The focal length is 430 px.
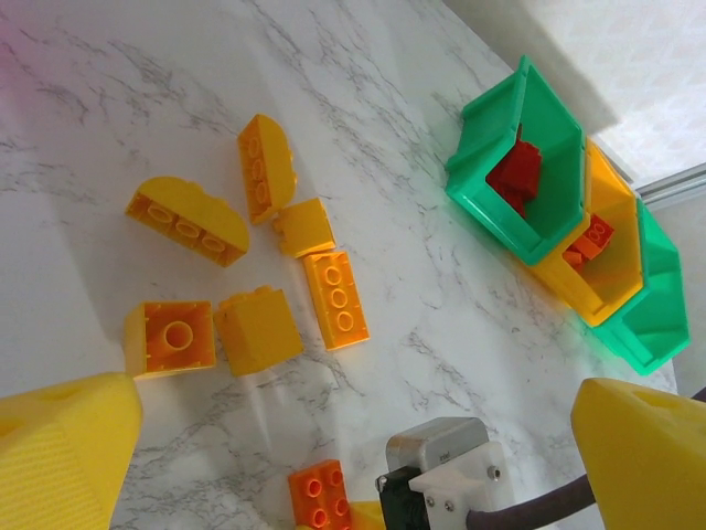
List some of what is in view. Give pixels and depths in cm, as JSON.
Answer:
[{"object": "orange brick", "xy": [321, 496], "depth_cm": 24.8}]

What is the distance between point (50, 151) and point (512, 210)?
35.5 centimetres

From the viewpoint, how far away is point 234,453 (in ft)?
0.772

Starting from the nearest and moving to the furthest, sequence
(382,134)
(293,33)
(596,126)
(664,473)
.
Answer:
1. (664,473)
2. (293,33)
3. (382,134)
4. (596,126)

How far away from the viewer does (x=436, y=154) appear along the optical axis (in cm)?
43.4

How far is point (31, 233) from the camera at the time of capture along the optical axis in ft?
0.678

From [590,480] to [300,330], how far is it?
210 millimetres

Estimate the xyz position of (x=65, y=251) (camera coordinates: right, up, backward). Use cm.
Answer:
(-14.3, 0.6, -21.4)

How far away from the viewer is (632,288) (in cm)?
46.0

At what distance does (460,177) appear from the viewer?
0.402 meters

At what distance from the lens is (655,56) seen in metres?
0.599

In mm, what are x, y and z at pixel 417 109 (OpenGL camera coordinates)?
(67, 155, -435)

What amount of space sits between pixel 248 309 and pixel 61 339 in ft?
0.289

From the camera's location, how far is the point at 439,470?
0.160 m

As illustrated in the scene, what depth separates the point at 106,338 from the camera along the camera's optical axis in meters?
0.214

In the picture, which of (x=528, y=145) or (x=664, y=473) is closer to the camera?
(x=664, y=473)

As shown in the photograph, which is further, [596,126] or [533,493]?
[596,126]

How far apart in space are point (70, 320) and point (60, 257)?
0.032m
